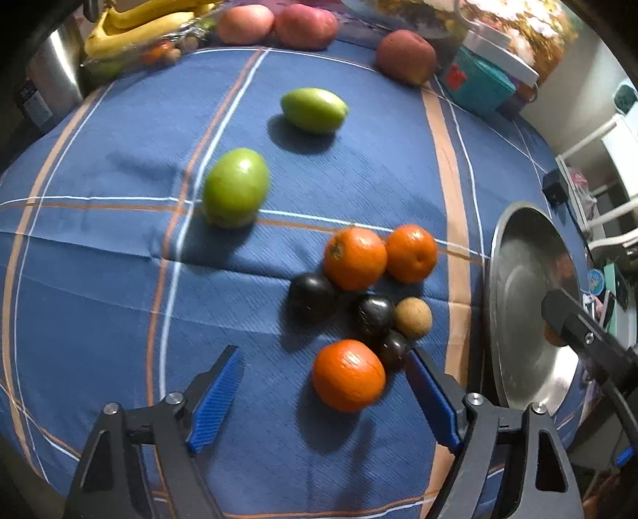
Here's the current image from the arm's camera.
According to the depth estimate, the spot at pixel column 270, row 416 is 125 millimetres from the camera.
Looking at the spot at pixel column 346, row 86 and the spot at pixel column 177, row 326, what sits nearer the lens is the spot at pixel column 177, row 326.
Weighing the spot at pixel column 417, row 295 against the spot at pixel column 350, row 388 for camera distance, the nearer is the spot at pixel column 350, row 388.
